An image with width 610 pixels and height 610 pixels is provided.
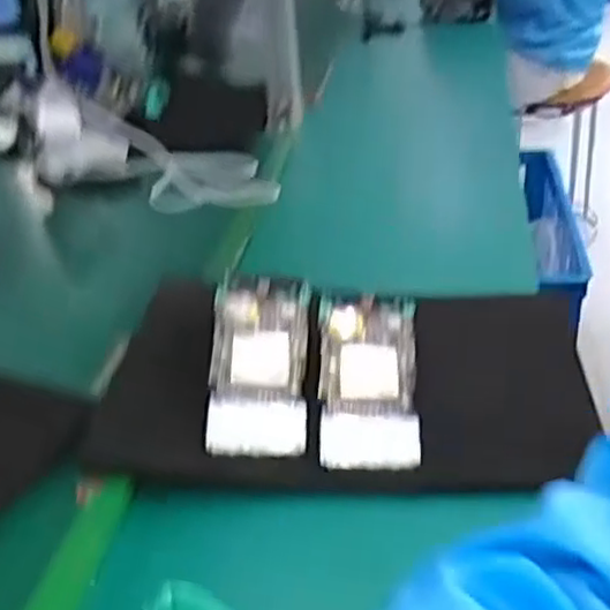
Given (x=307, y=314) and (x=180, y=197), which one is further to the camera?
(x=180, y=197)

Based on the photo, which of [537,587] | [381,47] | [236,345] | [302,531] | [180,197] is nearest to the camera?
[537,587]

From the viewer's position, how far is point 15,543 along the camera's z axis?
51.9cm

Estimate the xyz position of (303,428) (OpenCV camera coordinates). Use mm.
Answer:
(-1, 83, 549)

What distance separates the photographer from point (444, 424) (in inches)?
32.29

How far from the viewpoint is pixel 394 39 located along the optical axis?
1.71 meters

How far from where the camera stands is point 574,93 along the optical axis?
217.6cm

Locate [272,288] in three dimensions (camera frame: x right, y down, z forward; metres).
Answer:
(-0.024, -0.012, 0.634)

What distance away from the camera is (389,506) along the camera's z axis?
0.52 meters

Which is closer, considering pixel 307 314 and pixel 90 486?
pixel 90 486

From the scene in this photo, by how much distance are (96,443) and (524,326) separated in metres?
0.40

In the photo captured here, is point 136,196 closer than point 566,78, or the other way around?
point 136,196

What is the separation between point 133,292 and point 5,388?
473 millimetres

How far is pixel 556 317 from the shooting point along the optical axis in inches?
29.30

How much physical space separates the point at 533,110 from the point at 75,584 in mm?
1911

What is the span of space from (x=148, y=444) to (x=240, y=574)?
10.8 cm

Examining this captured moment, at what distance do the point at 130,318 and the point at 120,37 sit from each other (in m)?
0.54

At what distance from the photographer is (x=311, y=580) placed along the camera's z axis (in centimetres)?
50.3

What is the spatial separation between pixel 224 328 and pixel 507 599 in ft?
1.22

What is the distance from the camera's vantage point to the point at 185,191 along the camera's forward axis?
93.2 centimetres

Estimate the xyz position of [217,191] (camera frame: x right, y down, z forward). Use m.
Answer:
(-0.095, -0.123, 0.933)

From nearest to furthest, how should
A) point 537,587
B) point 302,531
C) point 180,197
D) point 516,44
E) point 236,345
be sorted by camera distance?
1. point 537,587
2. point 302,531
3. point 236,345
4. point 180,197
5. point 516,44

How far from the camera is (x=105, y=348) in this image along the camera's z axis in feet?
3.80
